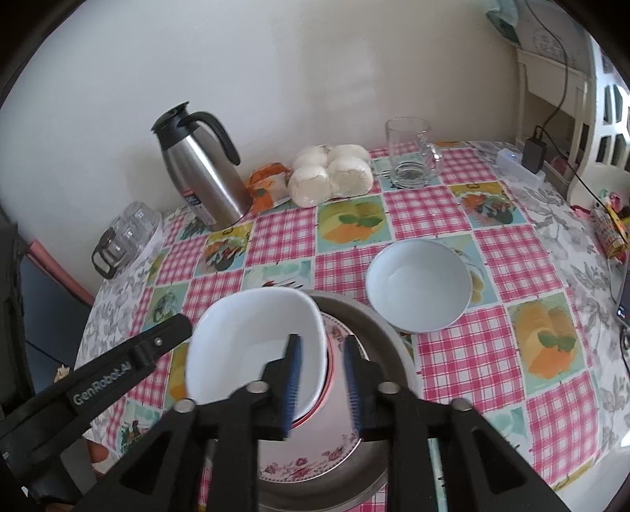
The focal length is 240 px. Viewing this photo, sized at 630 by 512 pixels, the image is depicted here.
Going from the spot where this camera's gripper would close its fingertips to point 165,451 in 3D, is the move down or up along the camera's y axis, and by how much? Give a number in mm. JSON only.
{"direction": "down", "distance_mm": 17}

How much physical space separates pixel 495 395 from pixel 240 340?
27.3cm

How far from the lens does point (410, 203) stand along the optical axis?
370mm

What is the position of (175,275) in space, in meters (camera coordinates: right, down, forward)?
(-0.298, -0.005, 0.441)

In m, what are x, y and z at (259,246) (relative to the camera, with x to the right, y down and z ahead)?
(-0.104, -0.054, 0.410)

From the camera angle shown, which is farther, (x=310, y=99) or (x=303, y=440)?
(x=310, y=99)

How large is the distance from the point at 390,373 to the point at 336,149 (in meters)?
0.382

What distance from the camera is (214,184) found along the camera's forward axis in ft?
1.342

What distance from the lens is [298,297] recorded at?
18.1cm

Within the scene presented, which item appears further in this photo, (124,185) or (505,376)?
(124,185)

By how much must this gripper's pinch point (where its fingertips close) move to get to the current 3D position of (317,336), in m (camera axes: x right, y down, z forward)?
(-0.002, 0.003, 0.029)

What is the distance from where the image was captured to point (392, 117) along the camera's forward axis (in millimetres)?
465

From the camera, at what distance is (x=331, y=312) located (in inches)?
9.74

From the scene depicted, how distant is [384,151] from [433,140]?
159mm

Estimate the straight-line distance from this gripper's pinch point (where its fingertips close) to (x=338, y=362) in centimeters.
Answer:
11.1

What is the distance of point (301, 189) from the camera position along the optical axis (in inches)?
15.56

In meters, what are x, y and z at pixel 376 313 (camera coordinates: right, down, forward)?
(0.054, 0.033, 0.222)

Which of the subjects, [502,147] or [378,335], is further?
[502,147]

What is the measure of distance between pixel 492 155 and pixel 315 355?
0.567 m

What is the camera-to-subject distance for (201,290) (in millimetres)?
396

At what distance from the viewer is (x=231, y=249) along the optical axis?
43.2 cm

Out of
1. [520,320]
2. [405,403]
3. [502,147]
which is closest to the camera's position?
[405,403]

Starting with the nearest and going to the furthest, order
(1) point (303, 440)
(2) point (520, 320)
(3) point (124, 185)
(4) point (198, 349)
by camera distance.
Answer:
(4) point (198, 349) → (1) point (303, 440) → (2) point (520, 320) → (3) point (124, 185)

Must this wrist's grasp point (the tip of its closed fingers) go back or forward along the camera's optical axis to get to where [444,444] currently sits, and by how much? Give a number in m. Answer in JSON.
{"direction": "back", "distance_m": 0.072}

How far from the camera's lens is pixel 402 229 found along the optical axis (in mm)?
344

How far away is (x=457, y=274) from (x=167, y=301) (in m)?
0.484

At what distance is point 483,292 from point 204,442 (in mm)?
316
